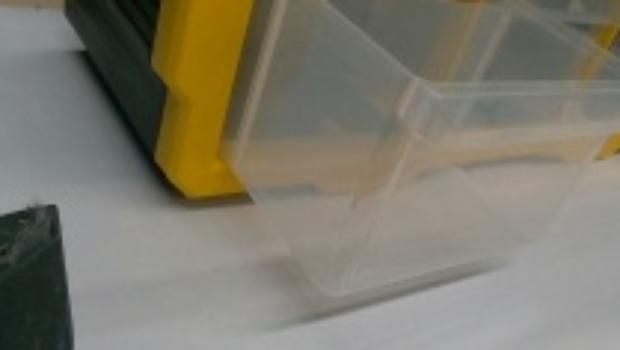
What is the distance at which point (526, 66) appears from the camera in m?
0.266

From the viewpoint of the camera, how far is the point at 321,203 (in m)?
0.209

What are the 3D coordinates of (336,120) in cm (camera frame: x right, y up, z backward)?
(0.8, 1.6, -19.5)

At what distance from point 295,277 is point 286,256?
12 mm

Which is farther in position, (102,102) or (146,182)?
(102,102)

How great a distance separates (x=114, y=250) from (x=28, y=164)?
0.060m

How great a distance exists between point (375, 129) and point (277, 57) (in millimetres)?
49

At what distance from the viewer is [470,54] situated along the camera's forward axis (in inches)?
10.76

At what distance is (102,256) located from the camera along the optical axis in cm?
22.8

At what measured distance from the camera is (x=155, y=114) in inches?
9.83

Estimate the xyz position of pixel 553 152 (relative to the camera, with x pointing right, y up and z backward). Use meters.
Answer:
(0.084, 0.008, -0.220)

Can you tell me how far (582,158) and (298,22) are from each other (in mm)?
119

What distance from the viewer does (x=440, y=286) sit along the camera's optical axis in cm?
26.8

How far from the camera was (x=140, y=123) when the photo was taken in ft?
0.871

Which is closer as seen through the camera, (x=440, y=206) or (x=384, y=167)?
(x=384, y=167)

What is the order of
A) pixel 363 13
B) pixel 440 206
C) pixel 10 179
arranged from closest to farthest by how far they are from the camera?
pixel 440 206, pixel 363 13, pixel 10 179

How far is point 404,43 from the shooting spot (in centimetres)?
24.8

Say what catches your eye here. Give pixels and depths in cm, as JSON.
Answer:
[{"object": "pulled-out drawer", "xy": [410, 149], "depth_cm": 17.5}]
